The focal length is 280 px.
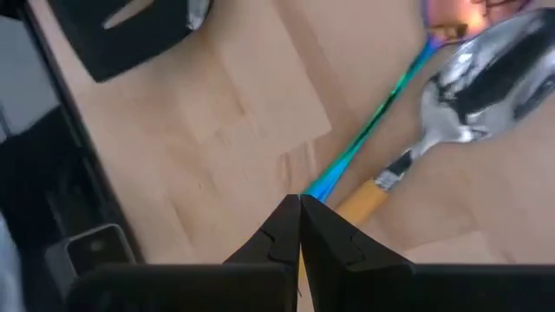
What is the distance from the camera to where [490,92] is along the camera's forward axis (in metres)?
0.120

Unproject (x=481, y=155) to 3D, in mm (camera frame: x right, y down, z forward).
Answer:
(101, -1, 136)

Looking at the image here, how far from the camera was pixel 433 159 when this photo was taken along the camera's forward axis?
5.70 inches

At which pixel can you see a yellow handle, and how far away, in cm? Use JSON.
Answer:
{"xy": [364, 203], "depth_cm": 15.4}

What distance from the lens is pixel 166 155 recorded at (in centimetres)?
21.5

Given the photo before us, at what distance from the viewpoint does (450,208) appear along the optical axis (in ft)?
0.476

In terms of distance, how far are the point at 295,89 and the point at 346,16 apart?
0.048 m

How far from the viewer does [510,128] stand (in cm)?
13.0

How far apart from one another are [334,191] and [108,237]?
0.185m

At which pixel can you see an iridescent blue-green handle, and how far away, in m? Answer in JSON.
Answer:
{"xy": [373, 122], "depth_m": 0.151}

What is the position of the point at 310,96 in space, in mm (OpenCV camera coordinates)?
(21, -35, 164)

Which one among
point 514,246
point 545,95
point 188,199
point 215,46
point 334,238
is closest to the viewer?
point 334,238

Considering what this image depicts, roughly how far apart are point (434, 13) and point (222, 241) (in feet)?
0.614

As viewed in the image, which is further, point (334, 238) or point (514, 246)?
point (514, 246)

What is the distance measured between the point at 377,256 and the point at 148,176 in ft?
0.678

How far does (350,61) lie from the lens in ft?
0.502

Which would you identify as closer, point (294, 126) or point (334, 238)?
point (334, 238)

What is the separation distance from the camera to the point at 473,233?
14.3 cm

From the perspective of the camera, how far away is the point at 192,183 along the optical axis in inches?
8.23
